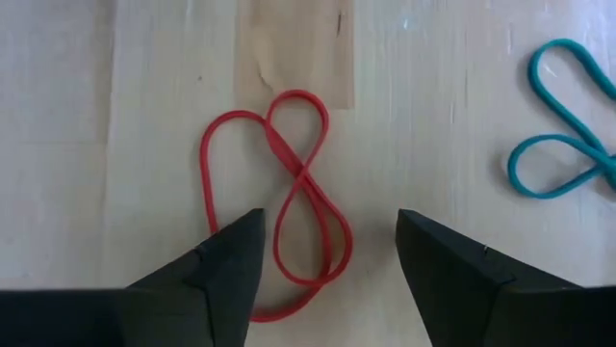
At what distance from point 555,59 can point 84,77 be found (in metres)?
0.164

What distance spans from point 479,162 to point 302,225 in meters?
0.064

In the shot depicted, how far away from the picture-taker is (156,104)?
0.344ft

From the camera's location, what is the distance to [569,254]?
0.347 feet

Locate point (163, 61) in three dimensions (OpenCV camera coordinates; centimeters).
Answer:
(-4.9, -3.8, 10.6)

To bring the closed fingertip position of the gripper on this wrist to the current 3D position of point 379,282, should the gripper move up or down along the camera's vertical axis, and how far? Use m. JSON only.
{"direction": "down", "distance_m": 0.018}

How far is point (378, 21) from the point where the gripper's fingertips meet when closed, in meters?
0.073

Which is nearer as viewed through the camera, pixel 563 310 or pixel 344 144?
pixel 563 310

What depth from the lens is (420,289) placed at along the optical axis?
8.9cm

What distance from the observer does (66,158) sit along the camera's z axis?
10.2 cm

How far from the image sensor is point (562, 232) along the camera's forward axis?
0.106m

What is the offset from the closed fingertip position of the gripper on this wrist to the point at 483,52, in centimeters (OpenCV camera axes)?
(5.2, -6.1, 0.1)

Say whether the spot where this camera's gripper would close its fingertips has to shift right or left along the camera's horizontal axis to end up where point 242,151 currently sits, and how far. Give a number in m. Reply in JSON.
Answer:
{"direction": "left", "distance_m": 0.032}

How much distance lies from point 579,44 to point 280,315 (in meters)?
0.139

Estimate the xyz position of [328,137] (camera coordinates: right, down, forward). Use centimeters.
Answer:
(0.7, -1.2, 10.6)

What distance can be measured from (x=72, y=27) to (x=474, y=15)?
14.0cm

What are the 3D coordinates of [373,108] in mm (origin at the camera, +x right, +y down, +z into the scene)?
(23, -22, 107)

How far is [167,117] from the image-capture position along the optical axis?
0.105 meters

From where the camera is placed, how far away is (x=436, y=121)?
10.7cm

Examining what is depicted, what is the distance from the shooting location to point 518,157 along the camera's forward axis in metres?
0.107

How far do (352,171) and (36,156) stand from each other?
105mm

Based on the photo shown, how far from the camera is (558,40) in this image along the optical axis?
109 mm

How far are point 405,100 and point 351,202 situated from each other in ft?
0.130

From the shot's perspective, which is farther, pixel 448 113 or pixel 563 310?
pixel 448 113
